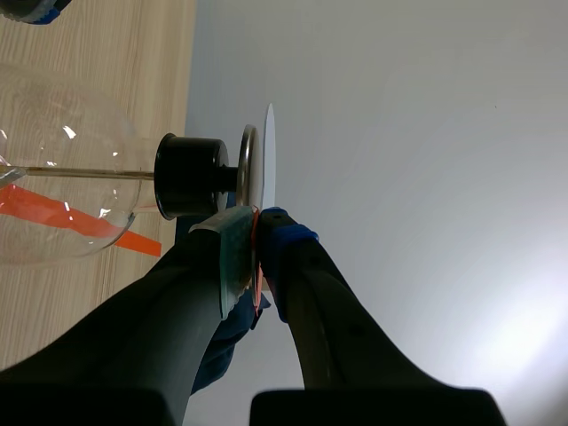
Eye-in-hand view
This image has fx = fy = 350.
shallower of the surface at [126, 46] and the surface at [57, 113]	the surface at [57, 113]
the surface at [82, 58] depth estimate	289 mm
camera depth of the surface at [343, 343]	63 mm
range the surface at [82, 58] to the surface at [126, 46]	92 mm
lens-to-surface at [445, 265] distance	1185 mm
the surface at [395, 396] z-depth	43 mm
